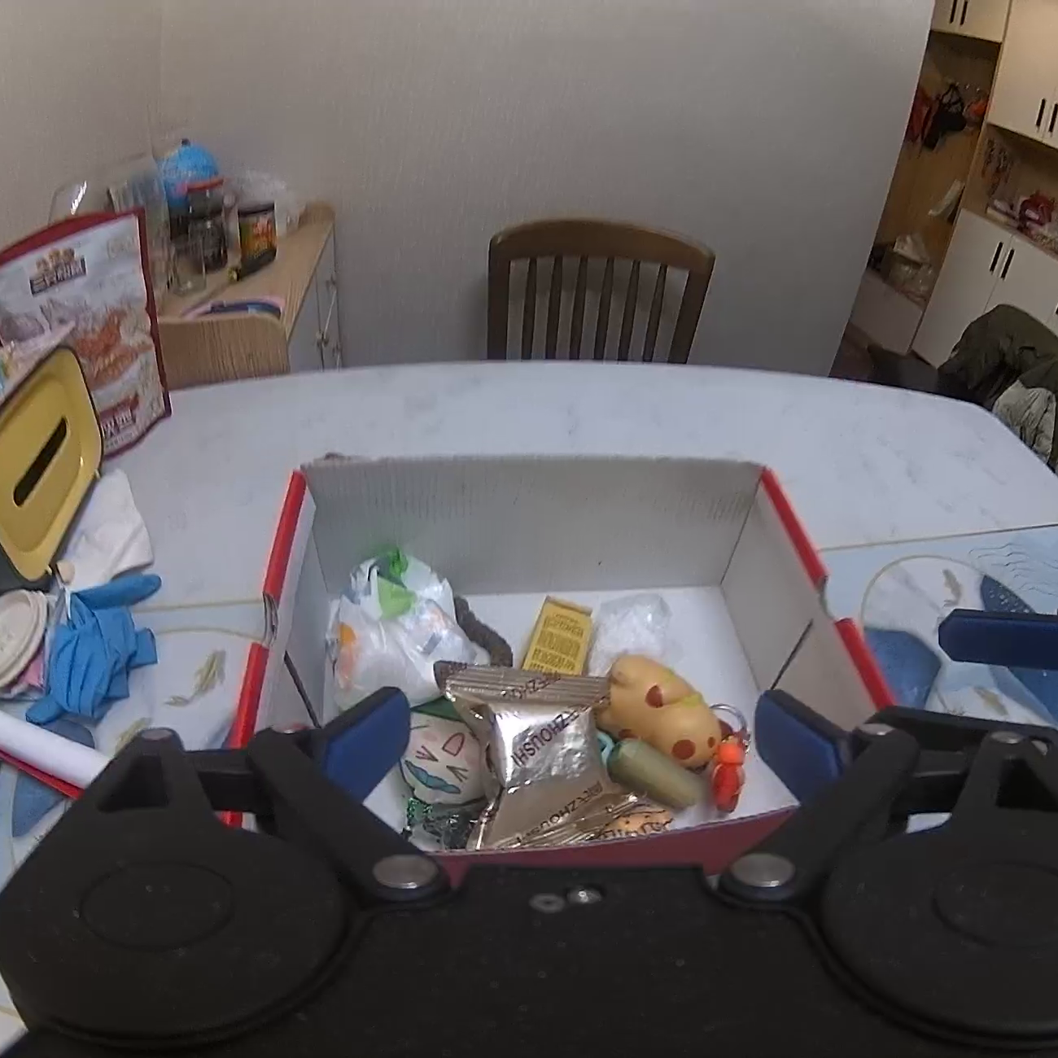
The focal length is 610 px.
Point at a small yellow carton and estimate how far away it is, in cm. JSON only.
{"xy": [559, 644], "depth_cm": 32.5}
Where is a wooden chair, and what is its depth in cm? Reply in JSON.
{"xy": [600, 294], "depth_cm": 114.5}
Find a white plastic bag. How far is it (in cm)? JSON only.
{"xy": [396, 627], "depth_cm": 26.6}
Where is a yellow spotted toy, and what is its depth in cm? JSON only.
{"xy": [665, 709], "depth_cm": 29.4}
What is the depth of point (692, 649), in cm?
37.9
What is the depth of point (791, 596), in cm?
32.1
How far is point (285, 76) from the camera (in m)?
0.71
